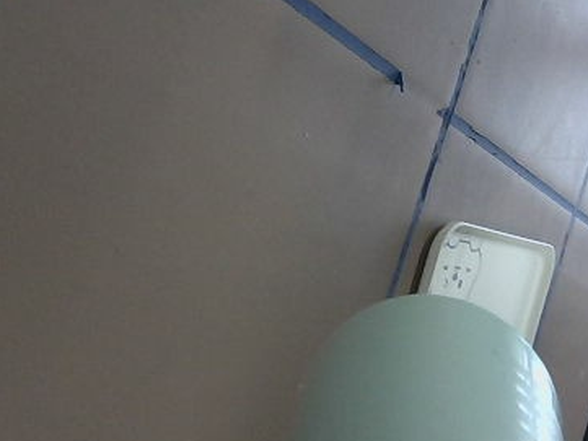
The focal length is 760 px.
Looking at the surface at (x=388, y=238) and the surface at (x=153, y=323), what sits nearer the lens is the surface at (x=153, y=323).
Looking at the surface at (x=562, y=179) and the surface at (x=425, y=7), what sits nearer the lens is the surface at (x=425, y=7).
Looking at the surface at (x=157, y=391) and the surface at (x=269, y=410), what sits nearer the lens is the surface at (x=157, y=391).
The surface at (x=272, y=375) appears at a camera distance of 51.9 cm.
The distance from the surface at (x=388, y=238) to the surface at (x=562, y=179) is 38.4 cm.
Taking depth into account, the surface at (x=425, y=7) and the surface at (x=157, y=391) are 32.9 cm apart.
